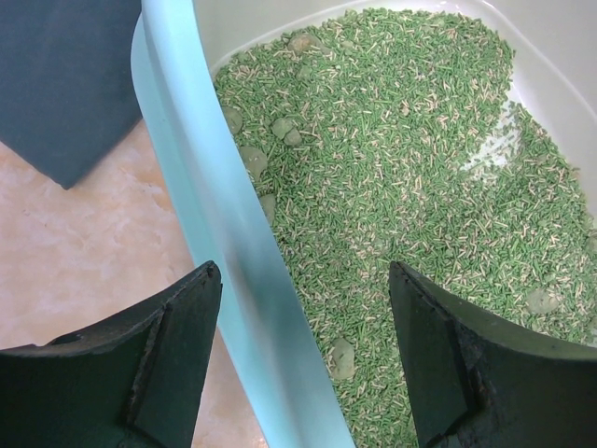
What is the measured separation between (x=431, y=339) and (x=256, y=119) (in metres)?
0.222

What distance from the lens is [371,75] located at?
0.298 metres

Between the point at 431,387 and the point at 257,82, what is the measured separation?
25.1cm

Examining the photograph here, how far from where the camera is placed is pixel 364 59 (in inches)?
11.89

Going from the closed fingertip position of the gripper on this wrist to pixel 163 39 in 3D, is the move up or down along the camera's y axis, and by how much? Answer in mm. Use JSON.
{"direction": "up", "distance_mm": 92}

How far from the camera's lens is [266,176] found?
10.81 inches

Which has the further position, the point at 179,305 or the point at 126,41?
the point at 126,41

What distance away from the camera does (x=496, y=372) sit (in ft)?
0.218

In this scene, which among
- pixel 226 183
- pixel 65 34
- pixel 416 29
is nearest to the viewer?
pixel 226 183

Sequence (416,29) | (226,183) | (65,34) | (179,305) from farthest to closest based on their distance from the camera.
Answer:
(416,29) → (65,34) → (226,183) → (179,305)

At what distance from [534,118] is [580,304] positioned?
16.5 cm

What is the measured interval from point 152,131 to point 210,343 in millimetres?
130

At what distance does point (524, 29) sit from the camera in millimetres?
309

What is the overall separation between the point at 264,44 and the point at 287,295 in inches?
9.29

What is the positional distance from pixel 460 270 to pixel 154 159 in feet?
0.850

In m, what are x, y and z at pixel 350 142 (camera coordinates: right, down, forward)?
(0.037, -0.064, 0.285)

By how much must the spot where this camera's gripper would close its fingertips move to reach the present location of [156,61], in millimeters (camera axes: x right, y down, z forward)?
(-65, -90, 7)

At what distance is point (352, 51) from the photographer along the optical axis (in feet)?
0.989

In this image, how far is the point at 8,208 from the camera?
10.90 inches

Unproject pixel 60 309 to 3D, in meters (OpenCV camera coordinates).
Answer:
(-0.184, 0.064, 0.273)

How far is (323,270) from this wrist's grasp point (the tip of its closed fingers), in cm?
12.0

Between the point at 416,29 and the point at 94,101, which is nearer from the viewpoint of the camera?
the point at 94,101

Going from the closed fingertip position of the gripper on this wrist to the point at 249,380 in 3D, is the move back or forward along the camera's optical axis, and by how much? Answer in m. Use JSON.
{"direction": "forward", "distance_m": 0.037}

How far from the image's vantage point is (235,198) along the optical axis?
14.0 centimetres

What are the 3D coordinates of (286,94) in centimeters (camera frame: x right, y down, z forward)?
(-1.3, -10.2, 28.4)

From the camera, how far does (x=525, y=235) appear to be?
0.298m

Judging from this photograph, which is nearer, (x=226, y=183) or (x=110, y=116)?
(x=226, y=183)
